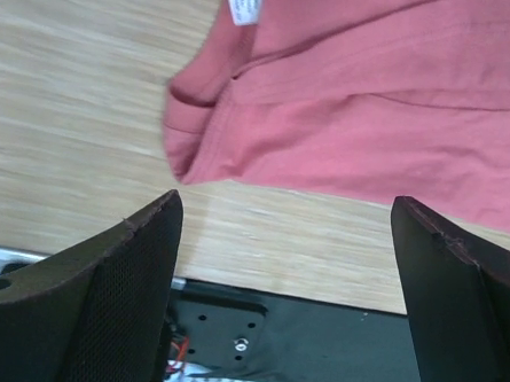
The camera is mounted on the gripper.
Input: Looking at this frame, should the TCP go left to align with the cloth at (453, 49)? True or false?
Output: false
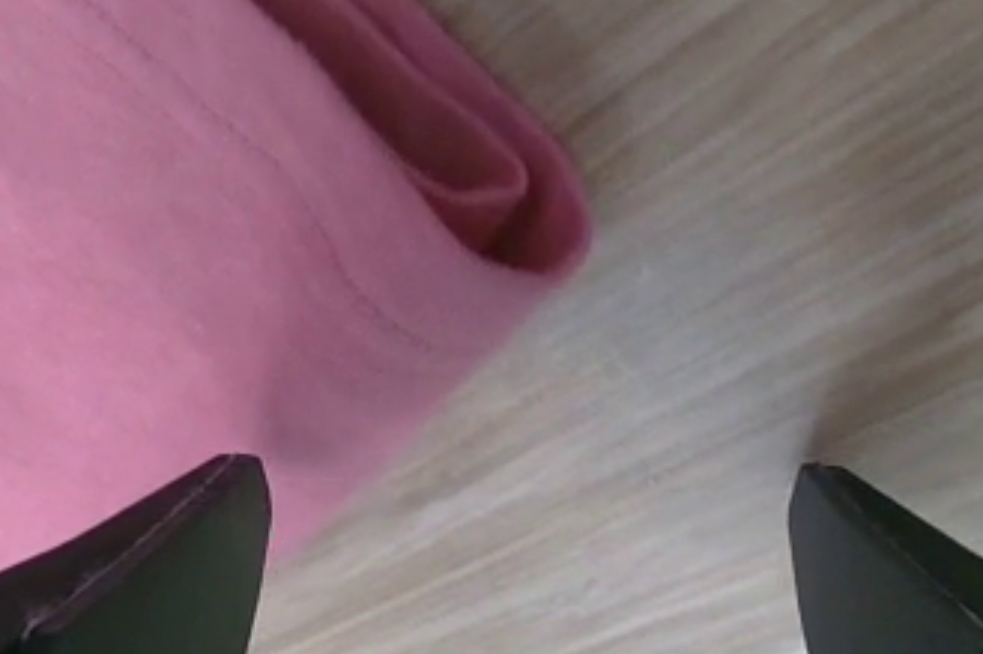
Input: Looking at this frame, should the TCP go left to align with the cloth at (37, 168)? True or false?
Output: true
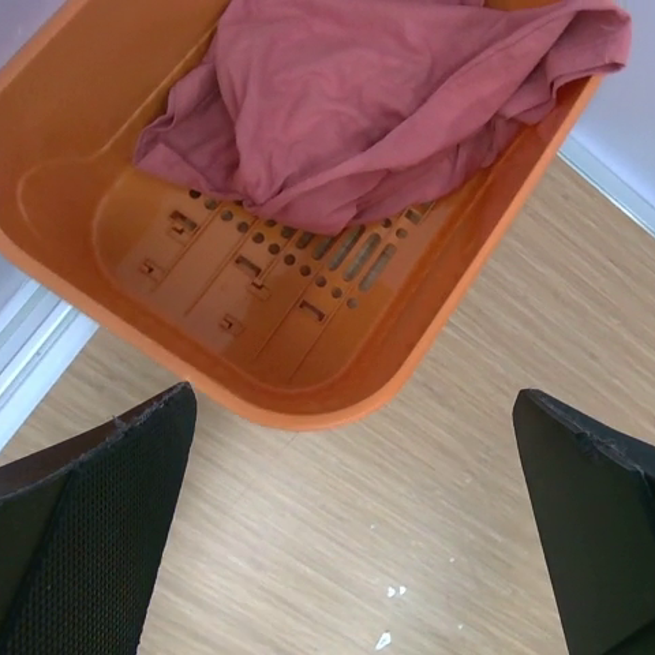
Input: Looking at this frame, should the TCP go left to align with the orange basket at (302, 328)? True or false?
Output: true
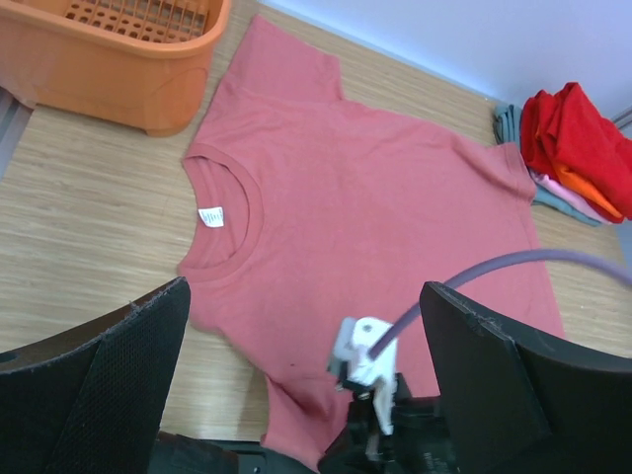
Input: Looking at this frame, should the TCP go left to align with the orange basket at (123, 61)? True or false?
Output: true
